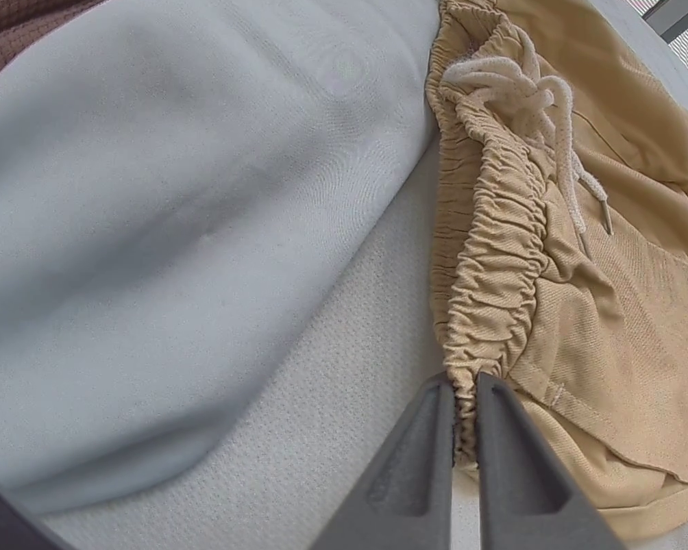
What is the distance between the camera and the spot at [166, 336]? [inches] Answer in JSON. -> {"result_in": 3}
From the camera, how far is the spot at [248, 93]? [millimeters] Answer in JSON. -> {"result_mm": 80}
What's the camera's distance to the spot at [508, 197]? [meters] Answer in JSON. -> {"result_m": 0.09}
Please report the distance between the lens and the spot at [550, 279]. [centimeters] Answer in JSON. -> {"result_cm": 10}
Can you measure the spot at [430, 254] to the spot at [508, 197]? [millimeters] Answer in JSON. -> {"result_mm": 38}
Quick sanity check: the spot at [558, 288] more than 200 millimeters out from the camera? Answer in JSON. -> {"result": false}
